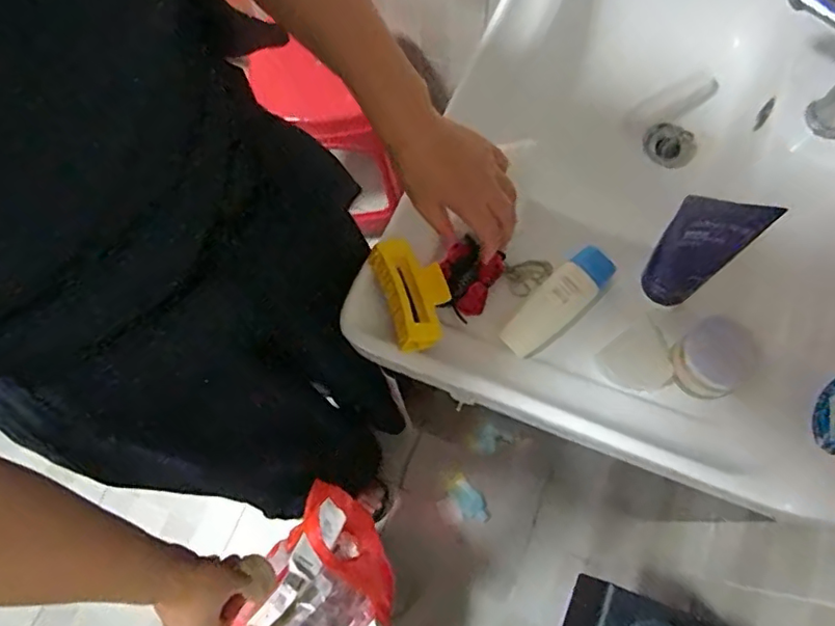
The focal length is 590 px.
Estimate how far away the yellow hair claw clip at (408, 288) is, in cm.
54.6
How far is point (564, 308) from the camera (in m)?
0.576
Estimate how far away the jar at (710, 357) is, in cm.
55.3
